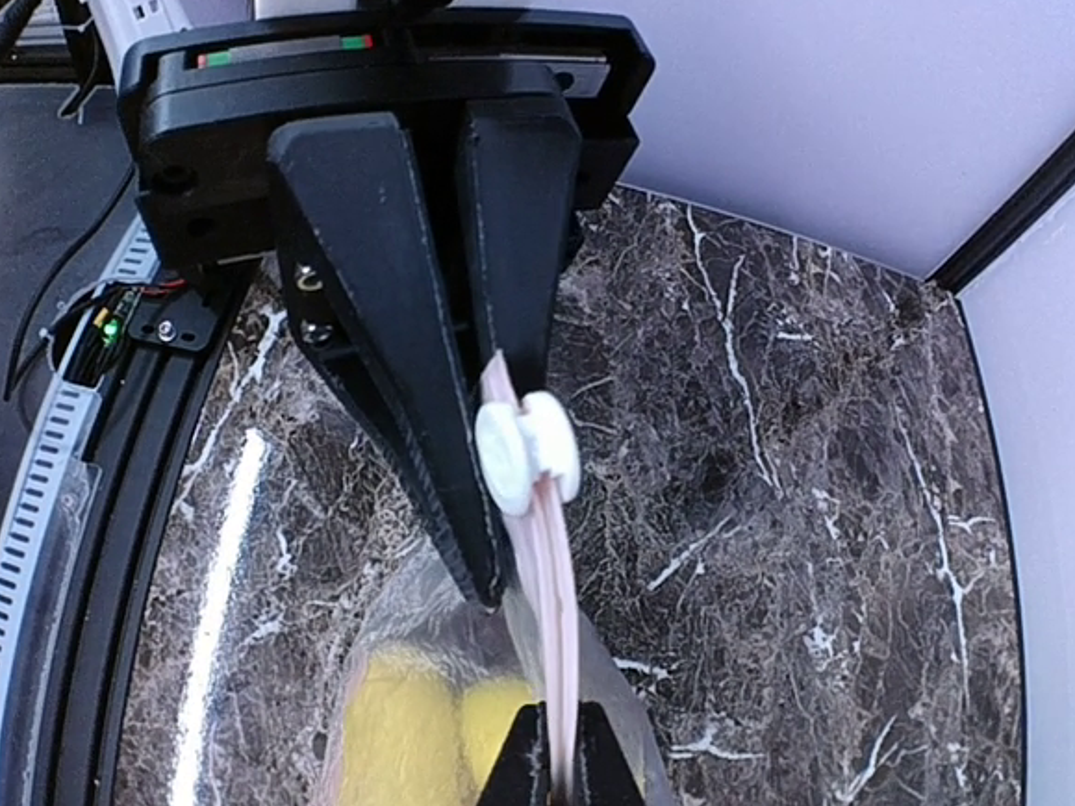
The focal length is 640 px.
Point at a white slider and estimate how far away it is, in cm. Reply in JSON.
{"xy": [529, 443], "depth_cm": 8.2}
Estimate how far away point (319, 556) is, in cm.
36.8
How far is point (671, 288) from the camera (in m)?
0.530
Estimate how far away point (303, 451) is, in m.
0.394
